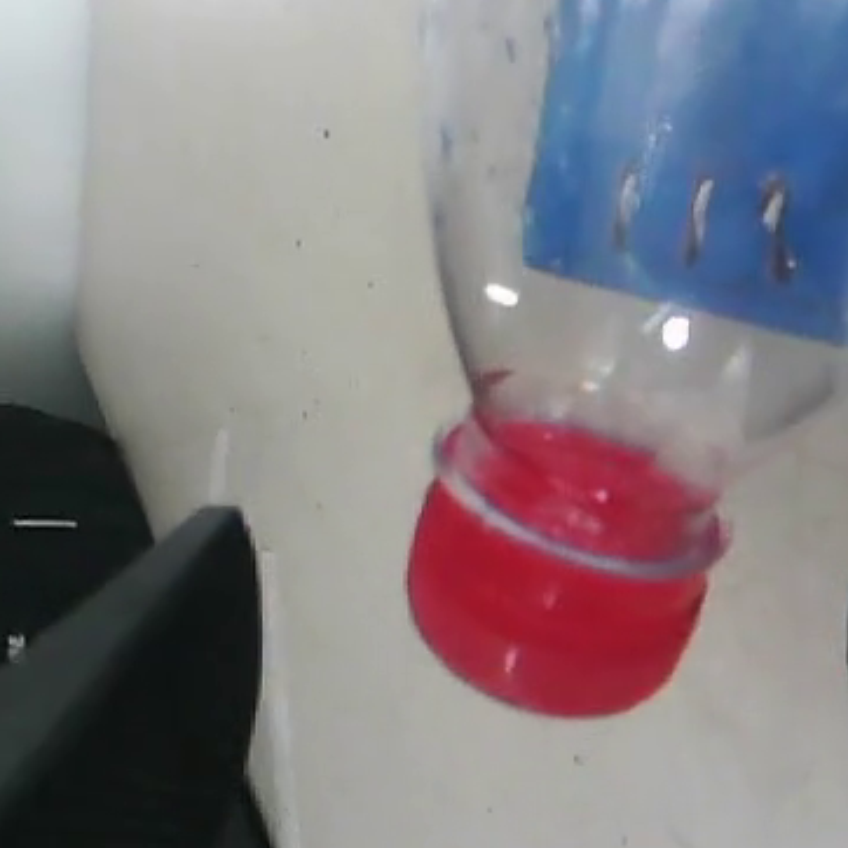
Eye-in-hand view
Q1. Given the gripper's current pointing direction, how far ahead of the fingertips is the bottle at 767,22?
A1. 5.4 cm

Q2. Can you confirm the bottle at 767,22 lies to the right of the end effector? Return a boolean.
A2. true

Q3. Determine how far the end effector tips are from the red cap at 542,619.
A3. 1.1 cm

